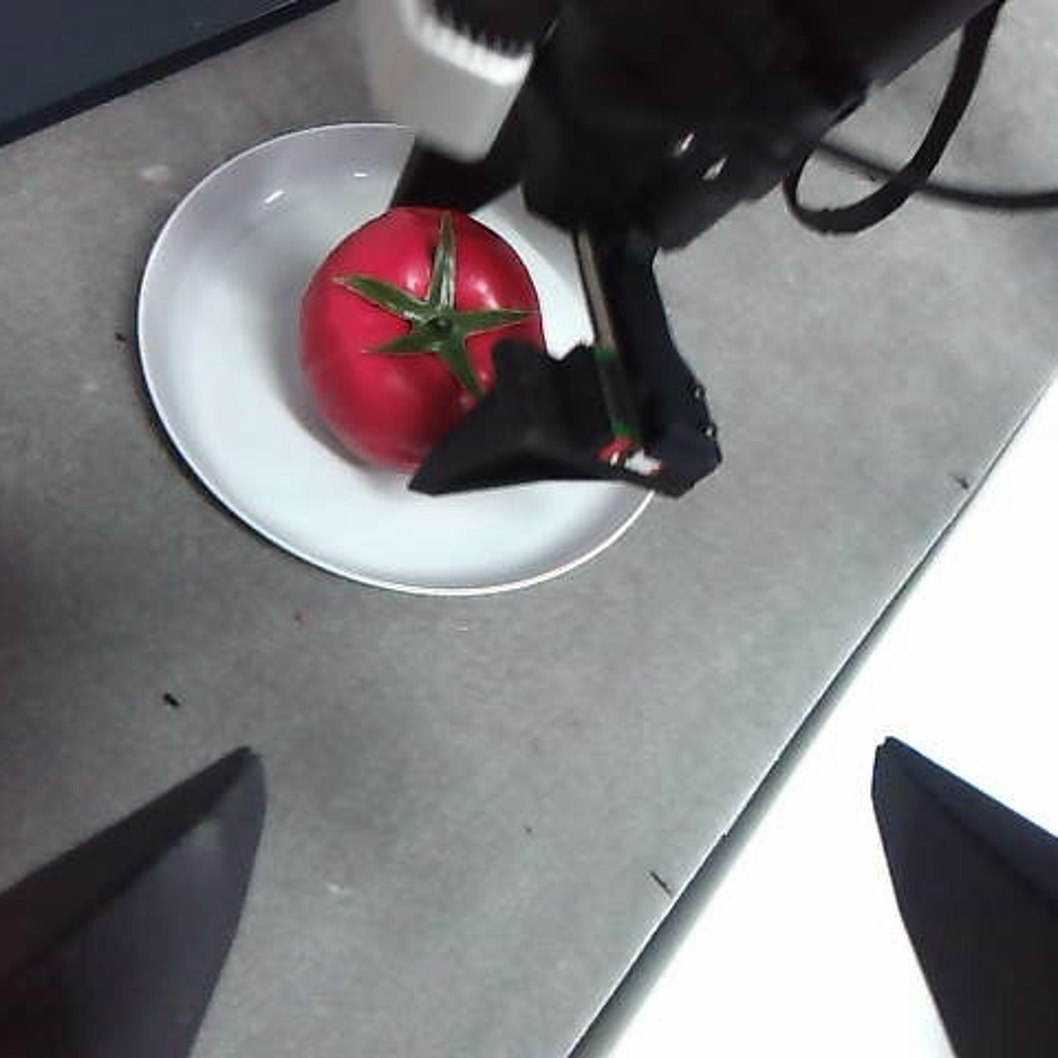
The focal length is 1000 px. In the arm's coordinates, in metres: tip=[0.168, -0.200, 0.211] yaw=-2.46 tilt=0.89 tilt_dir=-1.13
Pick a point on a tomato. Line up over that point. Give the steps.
Tomato: at (411, 307)
Going straight down, the gripper lands at: (390, 945)
Gap right in the picture ≈ -0.018 m, after correcting for the viewing angle (in raw pixels, the point is right of the landing spot)
Gap up in the picture ≈ 0.162 m
Picture right, in the arm's axes = (cos(yaw), sin(yaw)) = (cos(-2.46), sin(-2.46)) = (-0.777, -0.630)
Picture up, in the arm's axes = (-sin(yaw), cos(yaw)) = (0.630, -0.777)
Move = gap right * picture right + gap up * picture up = -0.018 * (-0.777, -0.630) + 0.162 * (0.630, -0.777) = (0.116, -0.115) m
Goal = tip + move = (0.168, -0.200) + (0.116, -0.115) = (0.284, -0.315) m
Distance to move = sqrt(0.116^2 + (-0.115)^2) = 0.163 m
Lined up to begin with (within 0.02 m)? 0.163 >= 0.02, so no
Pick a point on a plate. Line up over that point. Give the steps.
Plate: at (239, 252)
Going straight down, the gripper lands at: (390, 945)
Gap right in the picture ≈ -0.074 m
Gap up in the picture ≈ 0.218 m
Picture right, in the arm's axes = (cos(yaw), sin(yaw)) = (cos(-2.46), sin(-2.46)) = (-0.777, -0.630)
Picture up, in the arm's axes = (-sin(yaw), cos(yaw)) = (0.630, -0.777)
Move = gap right * picture right + gap up * picture up = -0.074 * (-0.777, -0.630) + 0.218 * (0.630, -0.777) = (0.195, -0.123) m
Goal = tip + move = (0.168, -0.200) + (0.195, -0.123) = (0.363, -0.323) m
Distance to move = sqrt(0.195^2 + (-0.123)^2) = 0.231 m
Lined up to begin with (within 0.02 m)? 0.231 >= 0.02, so no
